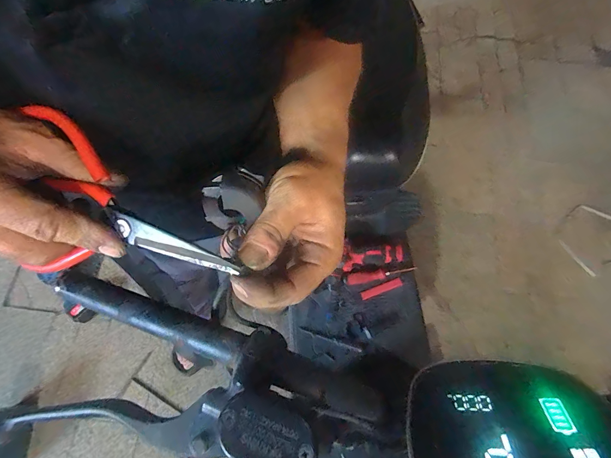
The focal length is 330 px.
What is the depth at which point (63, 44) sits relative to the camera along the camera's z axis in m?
0.174

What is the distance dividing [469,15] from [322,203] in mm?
1923

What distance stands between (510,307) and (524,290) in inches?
3.43

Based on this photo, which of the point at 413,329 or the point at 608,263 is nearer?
the point at 413,329

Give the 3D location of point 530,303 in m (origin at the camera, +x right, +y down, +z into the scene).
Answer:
(0.813, 0.267, 1.226)

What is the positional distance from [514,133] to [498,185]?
283 millimetres

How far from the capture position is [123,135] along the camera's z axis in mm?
237

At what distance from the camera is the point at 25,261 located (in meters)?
0.203

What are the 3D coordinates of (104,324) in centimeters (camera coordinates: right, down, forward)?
(-68.0, 32.3, 113.9)

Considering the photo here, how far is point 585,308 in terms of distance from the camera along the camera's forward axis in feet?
4.000

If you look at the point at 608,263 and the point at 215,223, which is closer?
the point at 215,223

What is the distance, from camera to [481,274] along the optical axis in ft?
4.154

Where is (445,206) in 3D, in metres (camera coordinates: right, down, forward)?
(0.566, -0.095, 1.360)

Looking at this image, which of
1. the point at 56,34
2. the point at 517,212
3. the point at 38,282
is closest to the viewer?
the point at 56,34

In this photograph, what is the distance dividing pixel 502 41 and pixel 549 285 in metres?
1.117

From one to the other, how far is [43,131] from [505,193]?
1507mm

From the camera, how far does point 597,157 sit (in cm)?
149.0

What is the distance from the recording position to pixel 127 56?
7.86 inches

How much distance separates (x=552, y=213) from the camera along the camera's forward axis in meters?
1.311

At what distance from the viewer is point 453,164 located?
1.461 m

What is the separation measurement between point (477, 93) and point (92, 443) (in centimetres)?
198.1

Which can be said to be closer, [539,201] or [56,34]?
[56,34]

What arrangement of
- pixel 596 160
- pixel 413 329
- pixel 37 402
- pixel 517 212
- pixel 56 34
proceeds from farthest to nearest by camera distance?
1. pixel 596 160
2. pixel 517 212
3. pixel 37 402
4. pixel 413 329
5. pixel 56 34
